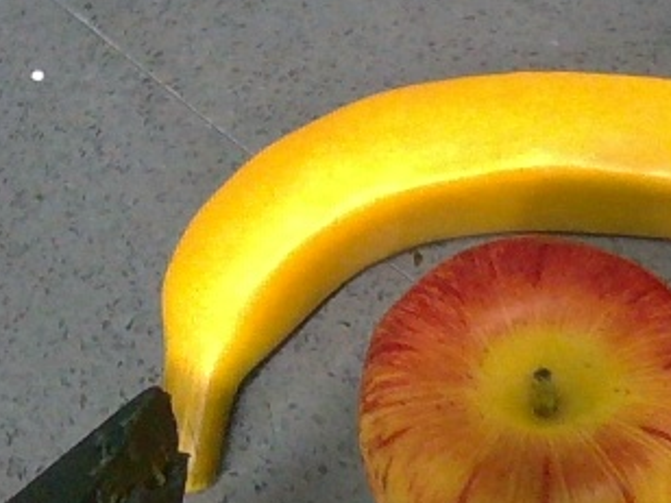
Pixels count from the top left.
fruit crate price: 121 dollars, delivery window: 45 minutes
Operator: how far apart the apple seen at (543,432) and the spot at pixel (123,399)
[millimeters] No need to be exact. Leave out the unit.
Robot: 132
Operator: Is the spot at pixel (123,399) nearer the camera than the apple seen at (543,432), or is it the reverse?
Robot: apple seen at (543,432)
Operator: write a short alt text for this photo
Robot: a yellow banana curving around a red and yellow apple on a speckled grey surface.
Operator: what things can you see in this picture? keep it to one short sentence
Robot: there's a banana, an apple and a dark gripper tip on a speckled grey surface.
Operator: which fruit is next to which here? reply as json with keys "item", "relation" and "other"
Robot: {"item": "apple", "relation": "next to", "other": "banana"}
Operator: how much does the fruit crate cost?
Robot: 121 dollars
